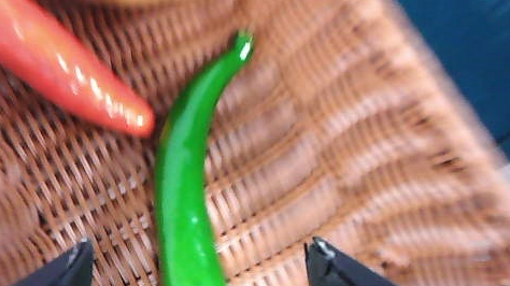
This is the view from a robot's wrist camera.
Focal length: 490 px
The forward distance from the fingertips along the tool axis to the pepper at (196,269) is 5.5 centimeters.
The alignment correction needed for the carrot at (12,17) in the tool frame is 7.8 centimeters left and 5.5 centimeters up.
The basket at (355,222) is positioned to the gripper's right.
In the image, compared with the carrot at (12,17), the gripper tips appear lower.
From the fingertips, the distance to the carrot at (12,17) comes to 13.3 centimeters.
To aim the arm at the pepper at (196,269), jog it 0.2 centimeters left and 4.1 centimeters down.
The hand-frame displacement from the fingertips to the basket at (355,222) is 7.2 centimeters right, 3.8 centimeters down and 9.0 centimeters forward.
